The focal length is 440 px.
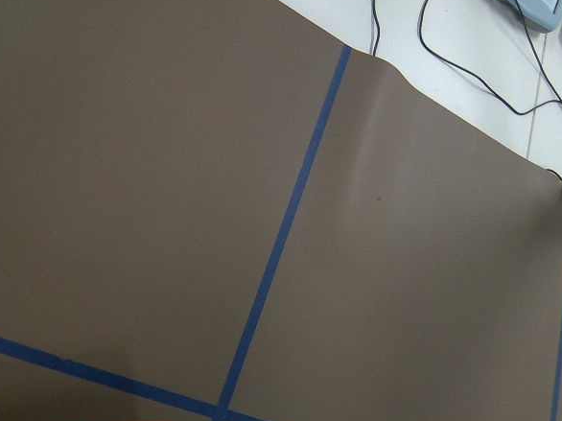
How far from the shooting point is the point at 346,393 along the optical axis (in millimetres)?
419

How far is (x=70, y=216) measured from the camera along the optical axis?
0.35 meters

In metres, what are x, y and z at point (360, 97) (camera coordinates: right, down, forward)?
(0.087, -0.124, 0.490)

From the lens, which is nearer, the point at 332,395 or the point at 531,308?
the point at 332,395

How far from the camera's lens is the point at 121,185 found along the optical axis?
0.37 metres

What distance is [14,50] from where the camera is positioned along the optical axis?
1.161 feet

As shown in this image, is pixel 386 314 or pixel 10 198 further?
pixel 386 314

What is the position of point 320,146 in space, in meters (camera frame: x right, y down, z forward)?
(0.041, -0.066, 0.458)

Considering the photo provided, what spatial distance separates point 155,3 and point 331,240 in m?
0.28

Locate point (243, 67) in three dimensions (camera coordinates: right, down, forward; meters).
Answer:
(-0.037, -0.139, 0.437)

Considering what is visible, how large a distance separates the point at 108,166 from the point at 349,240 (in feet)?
0.78

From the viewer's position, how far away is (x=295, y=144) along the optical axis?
446mm

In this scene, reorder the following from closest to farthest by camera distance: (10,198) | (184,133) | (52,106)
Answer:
1. (10,198)
2. (52,106)
3. (184,133)

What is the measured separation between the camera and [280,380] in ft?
1.29

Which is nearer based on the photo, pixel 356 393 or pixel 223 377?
pixel 223 377

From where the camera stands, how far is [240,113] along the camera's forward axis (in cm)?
42.6

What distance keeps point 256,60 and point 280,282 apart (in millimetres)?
219

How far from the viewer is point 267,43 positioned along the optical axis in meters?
0.45

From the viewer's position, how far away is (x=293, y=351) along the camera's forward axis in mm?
405

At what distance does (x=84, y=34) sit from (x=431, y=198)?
38.5cm

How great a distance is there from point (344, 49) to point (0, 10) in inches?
12.76

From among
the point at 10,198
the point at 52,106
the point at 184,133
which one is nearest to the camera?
the point at 10,198

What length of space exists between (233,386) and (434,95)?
409mm
